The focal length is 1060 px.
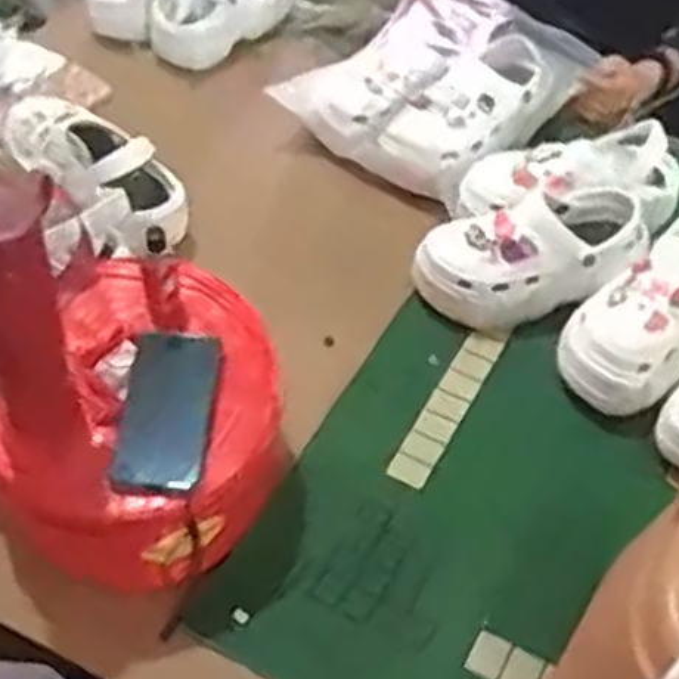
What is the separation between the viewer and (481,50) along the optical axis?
1358 millimetres

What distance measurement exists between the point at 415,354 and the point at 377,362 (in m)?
0.043

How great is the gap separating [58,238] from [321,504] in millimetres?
379

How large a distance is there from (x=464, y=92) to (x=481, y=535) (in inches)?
21.82

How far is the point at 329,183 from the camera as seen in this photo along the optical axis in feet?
4.029

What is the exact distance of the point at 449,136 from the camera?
126.8 cm

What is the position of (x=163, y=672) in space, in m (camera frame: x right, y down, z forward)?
(-0.151, 0.285, 0.886)

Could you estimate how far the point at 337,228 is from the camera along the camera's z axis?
3.961ft

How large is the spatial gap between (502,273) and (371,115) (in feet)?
0.958

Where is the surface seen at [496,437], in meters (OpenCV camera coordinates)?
(0.160, 0.100, 1.073)

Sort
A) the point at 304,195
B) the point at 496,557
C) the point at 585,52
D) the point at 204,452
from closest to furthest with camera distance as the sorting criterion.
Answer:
the point at 204,452
the point at 496,557
the point at 304,195
the point at 585,52

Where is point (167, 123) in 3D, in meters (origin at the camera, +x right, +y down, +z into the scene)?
(-0.229, -0.286, 1.439)

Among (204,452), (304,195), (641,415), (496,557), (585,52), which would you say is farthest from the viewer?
(585,52)

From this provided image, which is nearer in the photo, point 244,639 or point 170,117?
point 244,639

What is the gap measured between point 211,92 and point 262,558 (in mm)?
755

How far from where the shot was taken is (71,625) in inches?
36.31

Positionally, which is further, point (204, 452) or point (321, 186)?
point (321, 186)

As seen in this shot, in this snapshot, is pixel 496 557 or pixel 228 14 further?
pixel 228 14

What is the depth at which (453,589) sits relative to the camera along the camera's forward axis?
95.4 cm

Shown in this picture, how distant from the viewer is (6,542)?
0.976 metres

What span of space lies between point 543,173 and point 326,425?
1.242 feet

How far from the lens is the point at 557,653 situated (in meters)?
0.902

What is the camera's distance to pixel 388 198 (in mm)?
1228
